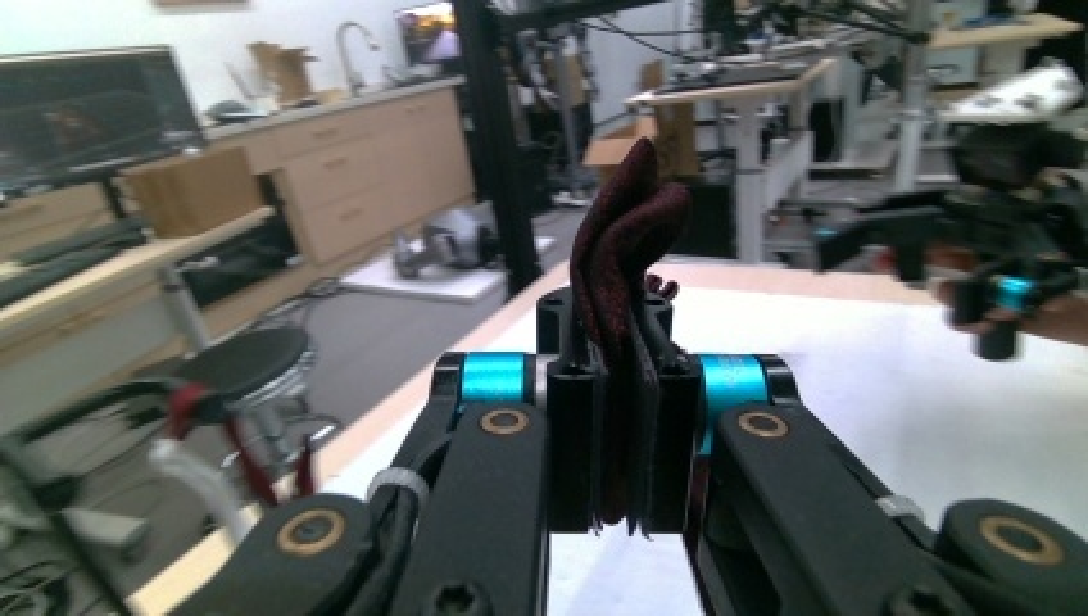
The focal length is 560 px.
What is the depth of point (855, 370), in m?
0.46
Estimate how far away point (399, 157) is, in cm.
327.4
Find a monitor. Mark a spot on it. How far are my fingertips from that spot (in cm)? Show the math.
Where the fingertips would meet: pixel (591, 344), depth ≈ 11.4 cm
Monitor: pixel (96, 109), depth ≈ 149.8 cm
Ahead = object depth - fingertip depth = 149.8 - 11.4 = 138.4 cm
Right of the fingertips ≈ -122.4 cm
Down from the fingertips ≈ -54.6 cm
Distance = sqrt(ahead^2 + right^2 + down^2) = sqrt(138.4^2 + (-122.4)^2 + (-54.6)^2) = 192.7 cm
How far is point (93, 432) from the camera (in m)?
1.89
